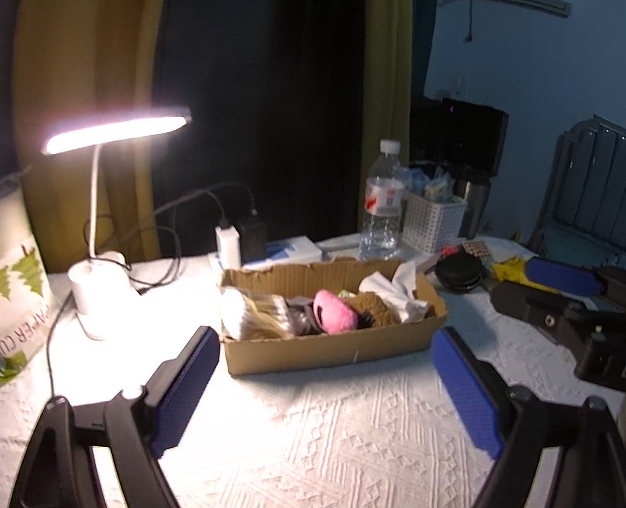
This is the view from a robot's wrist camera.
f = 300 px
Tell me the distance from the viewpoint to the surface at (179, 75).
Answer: 633 mm.
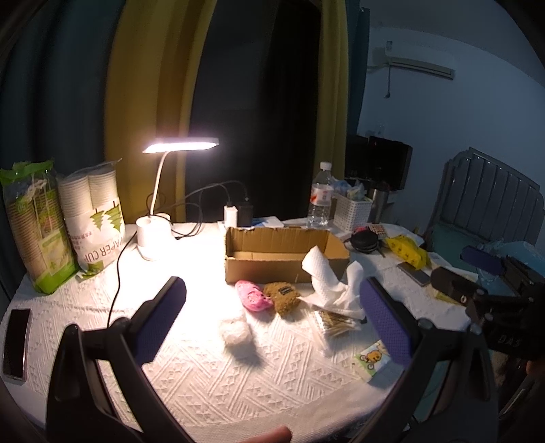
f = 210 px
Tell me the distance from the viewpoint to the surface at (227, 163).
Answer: 963 mm.
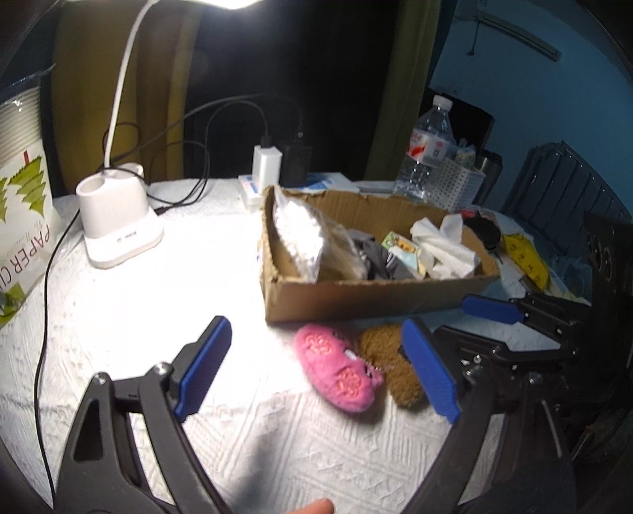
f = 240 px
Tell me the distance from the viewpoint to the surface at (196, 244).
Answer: 251 mm.
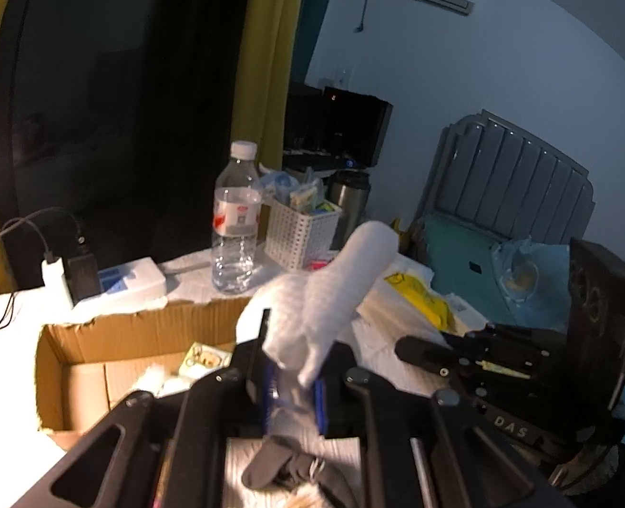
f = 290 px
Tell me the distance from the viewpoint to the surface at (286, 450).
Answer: 220 mm.
